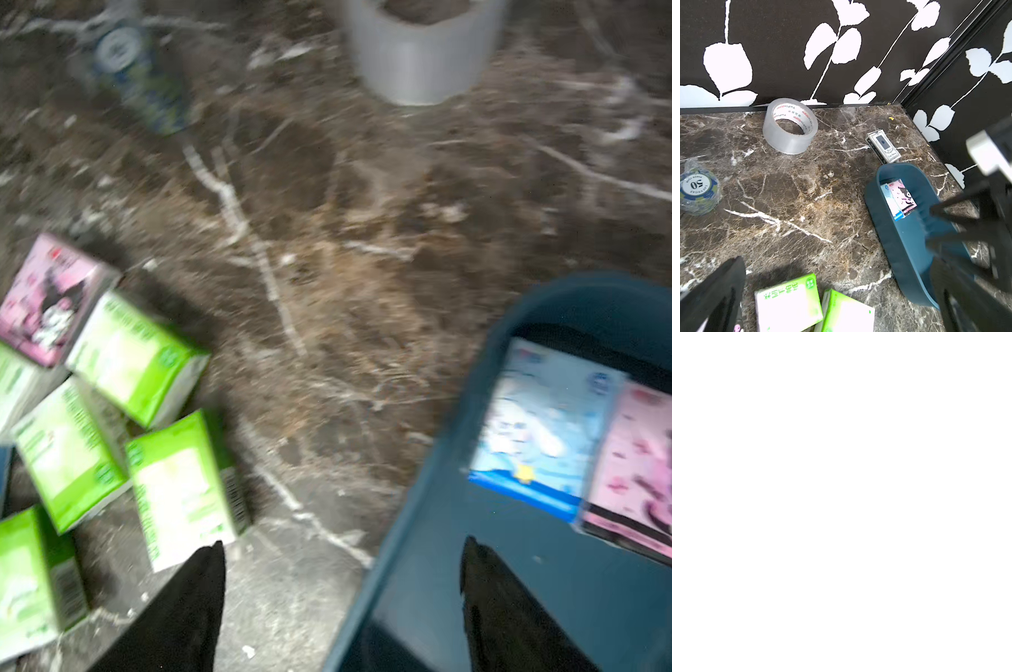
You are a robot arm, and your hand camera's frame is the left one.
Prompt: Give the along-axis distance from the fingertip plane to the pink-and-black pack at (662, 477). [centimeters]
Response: 7.1

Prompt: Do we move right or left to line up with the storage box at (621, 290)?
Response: right

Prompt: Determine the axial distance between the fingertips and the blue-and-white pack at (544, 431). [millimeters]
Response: 87

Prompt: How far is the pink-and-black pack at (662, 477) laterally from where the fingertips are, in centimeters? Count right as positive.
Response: 15.1

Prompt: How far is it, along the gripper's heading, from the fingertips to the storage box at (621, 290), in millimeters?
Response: 88

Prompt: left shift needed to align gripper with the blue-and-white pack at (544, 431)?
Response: nope

